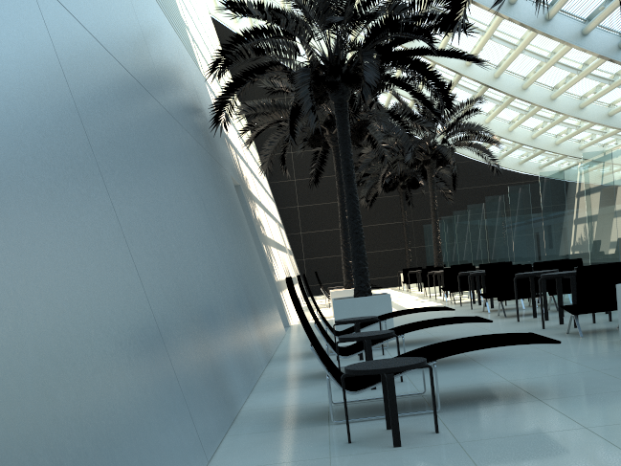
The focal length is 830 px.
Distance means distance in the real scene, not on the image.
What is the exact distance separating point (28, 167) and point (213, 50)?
2687 cm

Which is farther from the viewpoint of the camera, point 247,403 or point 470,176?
point 470,176

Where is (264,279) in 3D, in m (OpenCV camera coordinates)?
(-0.87, 0.90, 15.95)

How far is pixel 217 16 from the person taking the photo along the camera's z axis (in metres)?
39.5

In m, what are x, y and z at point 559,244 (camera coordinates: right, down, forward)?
(5.08, 0.23, 16.97)

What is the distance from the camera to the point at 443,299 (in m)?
22.2

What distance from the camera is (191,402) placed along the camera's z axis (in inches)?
219

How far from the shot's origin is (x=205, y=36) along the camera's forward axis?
2727 centimetres

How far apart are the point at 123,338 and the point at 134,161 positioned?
2593 millimetres

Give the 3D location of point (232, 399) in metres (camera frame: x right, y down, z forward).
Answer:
(-0.69, 1.46, 7.26)

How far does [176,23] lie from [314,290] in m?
23.7

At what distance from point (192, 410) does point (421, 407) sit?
78.4 inches

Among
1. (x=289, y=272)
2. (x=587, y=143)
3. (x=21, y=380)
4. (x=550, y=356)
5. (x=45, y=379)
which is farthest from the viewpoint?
(x=587, y=143)

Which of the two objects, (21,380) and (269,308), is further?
(269,308)

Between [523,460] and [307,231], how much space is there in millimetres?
35072

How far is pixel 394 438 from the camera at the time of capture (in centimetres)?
519

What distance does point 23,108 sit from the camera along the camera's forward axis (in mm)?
4296

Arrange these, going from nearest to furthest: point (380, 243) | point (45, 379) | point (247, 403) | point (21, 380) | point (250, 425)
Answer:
point (21, 380)
point (45, 379)
point (250, 425)
point (247, 403)
point (380, 243)

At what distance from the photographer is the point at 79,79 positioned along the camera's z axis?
589 centimetres

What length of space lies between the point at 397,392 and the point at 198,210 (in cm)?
352

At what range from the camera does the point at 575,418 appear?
5.43 meters

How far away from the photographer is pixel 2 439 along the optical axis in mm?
2612

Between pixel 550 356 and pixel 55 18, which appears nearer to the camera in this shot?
pixel 55 18
